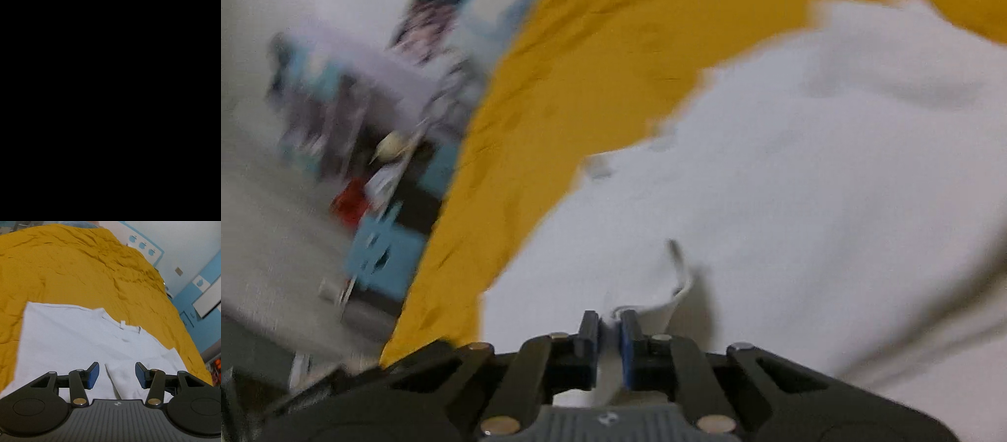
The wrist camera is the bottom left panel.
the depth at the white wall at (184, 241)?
I'd estimate 1265 mm.

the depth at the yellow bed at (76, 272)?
I'd estimate 461 mm.

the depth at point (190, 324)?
I'd estimate 1560 mm.

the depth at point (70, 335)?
I'd estimate 254 mm.

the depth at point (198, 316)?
I'd estimate 1473 mm.

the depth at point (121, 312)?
I'd estimate 442 mm.

